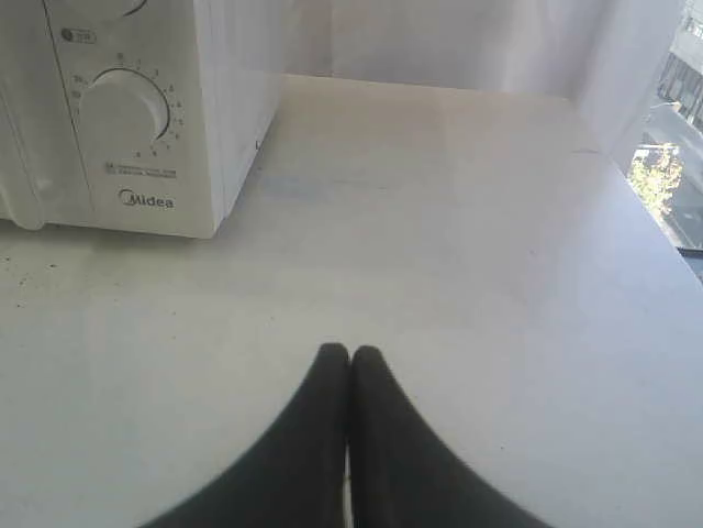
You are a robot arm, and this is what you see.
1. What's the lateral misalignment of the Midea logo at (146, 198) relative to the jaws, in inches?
Left 5.1 in
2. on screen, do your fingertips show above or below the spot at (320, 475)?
Above
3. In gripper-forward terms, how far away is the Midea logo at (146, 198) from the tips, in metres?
0.245 m
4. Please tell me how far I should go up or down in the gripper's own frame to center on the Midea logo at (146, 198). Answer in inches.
Down 1.1 in
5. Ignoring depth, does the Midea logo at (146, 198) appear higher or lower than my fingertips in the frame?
Higher
